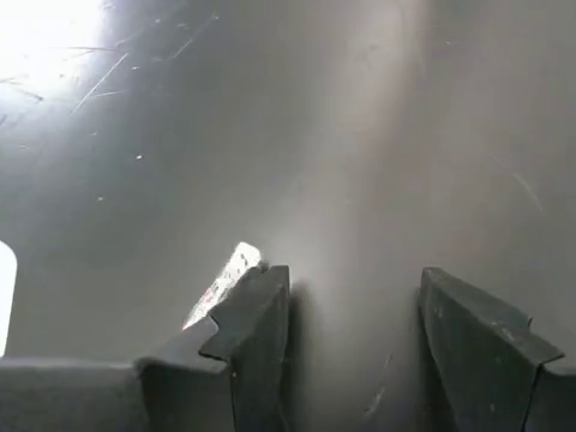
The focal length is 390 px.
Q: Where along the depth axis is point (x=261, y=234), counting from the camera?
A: Estimated at 5.1 inches.
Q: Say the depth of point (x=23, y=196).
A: Somewhere near 5.9 inches.
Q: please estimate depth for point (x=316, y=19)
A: The depth is 6.8 inches.
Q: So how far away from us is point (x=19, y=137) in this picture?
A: Around 6.5 inches.
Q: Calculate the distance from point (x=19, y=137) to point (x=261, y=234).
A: Around 4.4 inches, point to point.
